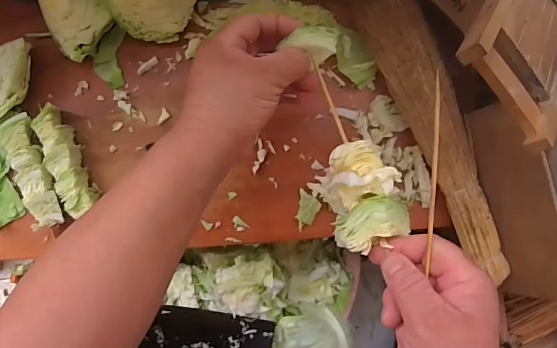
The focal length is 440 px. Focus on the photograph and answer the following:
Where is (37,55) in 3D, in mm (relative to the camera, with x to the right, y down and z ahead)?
(-300, -154, 474)

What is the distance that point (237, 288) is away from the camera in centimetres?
50.8

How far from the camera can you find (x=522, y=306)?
54.5 centimetres

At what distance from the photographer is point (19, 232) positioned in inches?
18.47

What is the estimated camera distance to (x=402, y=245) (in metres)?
0.284

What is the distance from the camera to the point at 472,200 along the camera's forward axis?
1.428 feet

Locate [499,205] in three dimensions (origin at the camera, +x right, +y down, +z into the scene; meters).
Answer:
(0.254, 0.032, 0.456)

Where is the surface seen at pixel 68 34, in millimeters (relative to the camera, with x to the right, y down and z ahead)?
(-238, -163, 438)

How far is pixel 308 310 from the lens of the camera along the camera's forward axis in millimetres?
536

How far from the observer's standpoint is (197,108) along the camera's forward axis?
11.66 inches

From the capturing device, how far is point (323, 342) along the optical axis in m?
0.522

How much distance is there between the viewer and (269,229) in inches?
18.51
